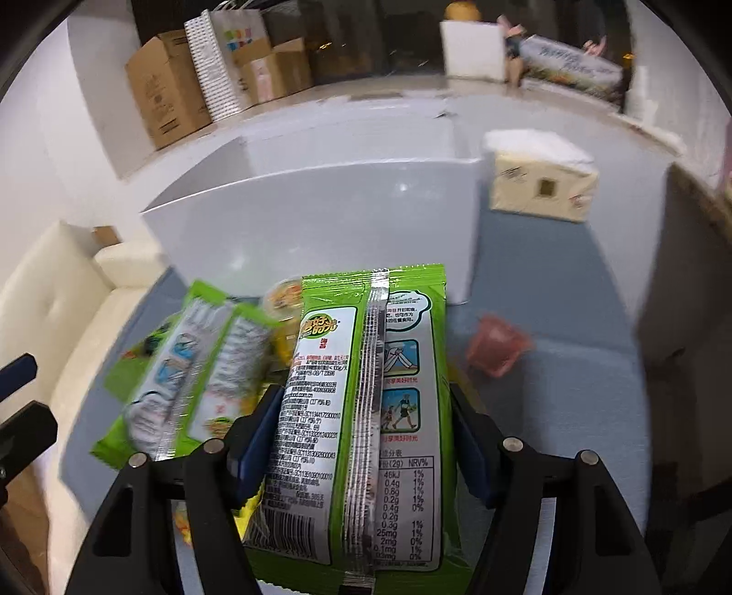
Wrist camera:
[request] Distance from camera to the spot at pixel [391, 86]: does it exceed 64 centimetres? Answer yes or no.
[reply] No.
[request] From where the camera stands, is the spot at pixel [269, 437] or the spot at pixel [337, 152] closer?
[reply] Between the spot at pixel [269, 437] and the spot at pixel [337, 152], the one more in the foreground is the spot at pixel [269, 437].
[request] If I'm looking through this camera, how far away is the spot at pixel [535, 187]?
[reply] Seen from the camera, the spot at pixel [535, 187] lies at a depth of 24.6 centimetres.
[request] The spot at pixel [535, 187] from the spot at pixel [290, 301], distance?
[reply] The distance from the spot at pixel [535, 187] to the spot at pixel [290, 301] is 28.4 centimetres.
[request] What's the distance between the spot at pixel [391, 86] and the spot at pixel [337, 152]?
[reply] Measured point to point, the spot at pixel [391, 86] and the spot at pixel [337, 152] are 25.8 centimetres apart.
